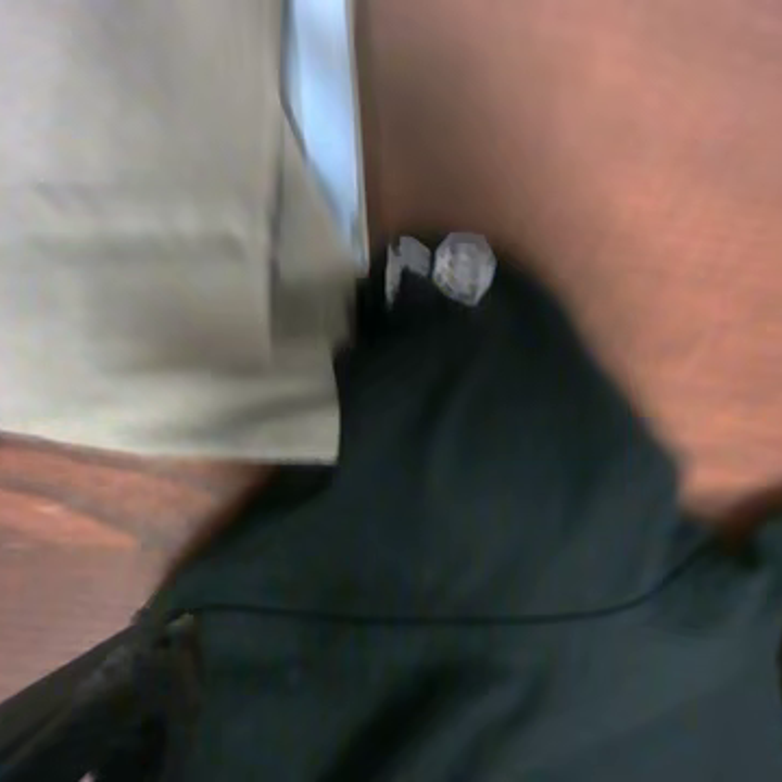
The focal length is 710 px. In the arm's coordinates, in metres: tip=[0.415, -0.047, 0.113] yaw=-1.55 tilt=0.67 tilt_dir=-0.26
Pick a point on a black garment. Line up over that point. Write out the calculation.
Black garment: at (476, 620)
Going straight down, the gripper lands at: (405, 578)
Offset right in the picture ≈ 0.021 m
Offset up in the picture ≈ -0.012 m
Picture right, in the arm's axes = (cos(yaw), sin(yaw)) = (cos(-1.55), sin(-1.55)) = (0.021, -1.000)
Picture up, in the arm's axes = (-sin(yaw), cos(yaw)) = (1.000, 0.021)
Move = offset right * picture right + offset up * picture up = 0.021 * (0.021, -1.000) + (-0.012) * (1.000, 0.021) = (-0.012, -0.021) m
New position = tip + move = (0.415, -0.047) + (-0.012, -0.021) = (0.403, -0.068) m
Distance to move = sqrt((-0.012)^2 + (-0.021)^2) = 0.024 m
Lined up already (within 0.02 m)? 0.024 >= 0.02, so no
